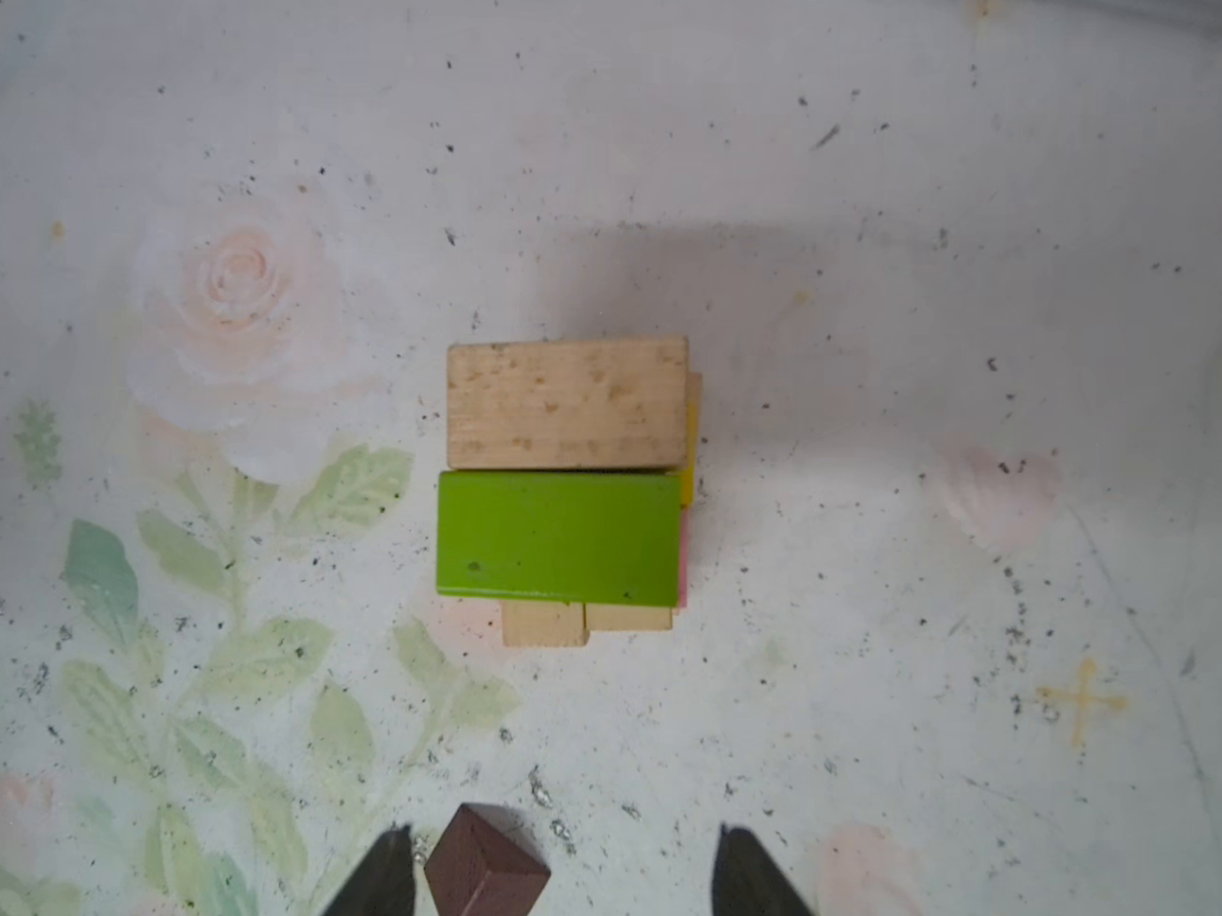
* **the tan block at [584, 404]-the dark-brown block at [483, 877] closer to camera:** the tan block
* **the lime-green brick at [534, 534] distance from viewpoint:** 15 cm
* **object length the tan block at [584, 404]:** 6 cm
